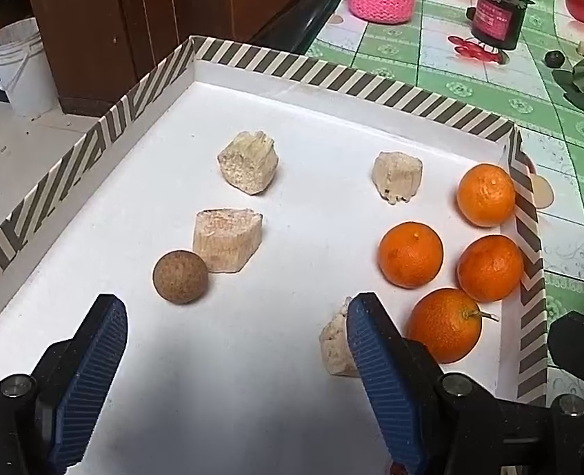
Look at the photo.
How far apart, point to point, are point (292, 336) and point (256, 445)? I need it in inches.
1.9

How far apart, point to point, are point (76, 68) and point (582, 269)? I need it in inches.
63.8

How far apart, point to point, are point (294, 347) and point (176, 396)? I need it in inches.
2.0

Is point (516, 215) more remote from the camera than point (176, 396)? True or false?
true

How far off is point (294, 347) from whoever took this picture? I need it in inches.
6.8

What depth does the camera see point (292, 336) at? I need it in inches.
6.9

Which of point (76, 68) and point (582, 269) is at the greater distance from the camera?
point (76, 68)

